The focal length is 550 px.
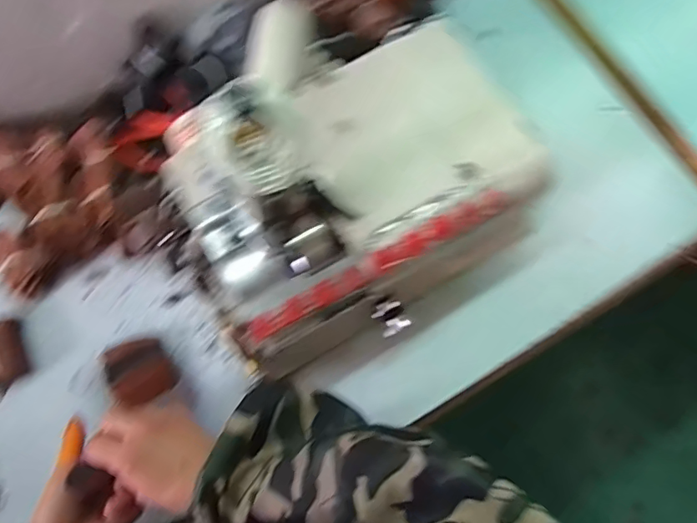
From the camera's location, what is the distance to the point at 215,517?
0.424 metres

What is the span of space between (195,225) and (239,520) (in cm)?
26.8

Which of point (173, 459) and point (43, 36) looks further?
point (43, 36)

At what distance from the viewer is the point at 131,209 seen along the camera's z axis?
0.628 m

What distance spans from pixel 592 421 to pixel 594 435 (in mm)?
35

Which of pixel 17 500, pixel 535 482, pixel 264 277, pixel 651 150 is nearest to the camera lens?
pixel 264 277

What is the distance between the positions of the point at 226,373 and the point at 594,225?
0.483 meters

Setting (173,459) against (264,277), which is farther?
(264,277)

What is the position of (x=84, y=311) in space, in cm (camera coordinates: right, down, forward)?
(-31.6, 6.0, 64.1)

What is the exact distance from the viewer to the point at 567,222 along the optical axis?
2.272ft

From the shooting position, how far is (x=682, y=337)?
1483mm

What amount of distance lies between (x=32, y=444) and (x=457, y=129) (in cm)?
58.0

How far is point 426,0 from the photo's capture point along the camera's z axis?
75.0 cm

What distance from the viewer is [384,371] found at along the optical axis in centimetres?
63.9

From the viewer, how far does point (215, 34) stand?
2.133 ft

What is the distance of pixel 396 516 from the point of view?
1.124 ft

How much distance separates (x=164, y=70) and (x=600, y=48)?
0.587m

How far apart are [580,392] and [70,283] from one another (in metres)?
1.248

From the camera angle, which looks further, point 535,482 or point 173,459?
point 535,482

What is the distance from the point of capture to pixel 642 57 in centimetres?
84.8

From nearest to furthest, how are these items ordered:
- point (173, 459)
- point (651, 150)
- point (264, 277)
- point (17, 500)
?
1. point (173, 459)
2. point (264, 277)
3. point (17, 500)
4. point (651, 150)

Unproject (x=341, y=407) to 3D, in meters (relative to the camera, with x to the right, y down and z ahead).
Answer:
(-0.006, 0.128, 0.481)

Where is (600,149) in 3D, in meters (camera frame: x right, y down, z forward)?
(0.325, -0.145, 0.720)
